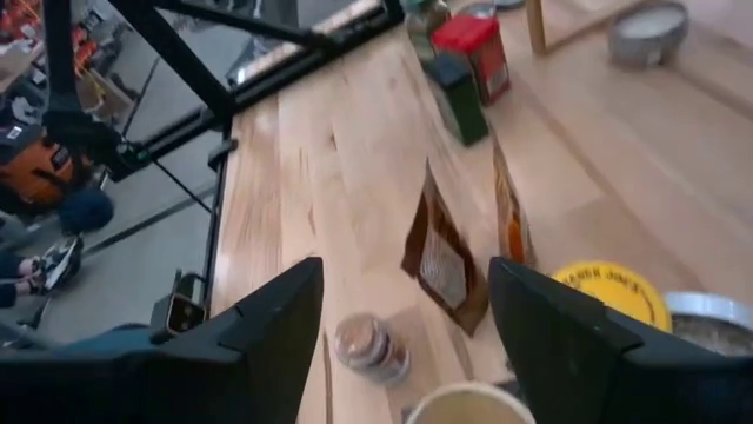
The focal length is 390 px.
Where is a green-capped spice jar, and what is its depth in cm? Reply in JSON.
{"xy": [451, 75], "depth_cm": 35.3}
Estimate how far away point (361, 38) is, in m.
0.642
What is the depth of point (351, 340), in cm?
26.3
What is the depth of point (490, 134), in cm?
40.2
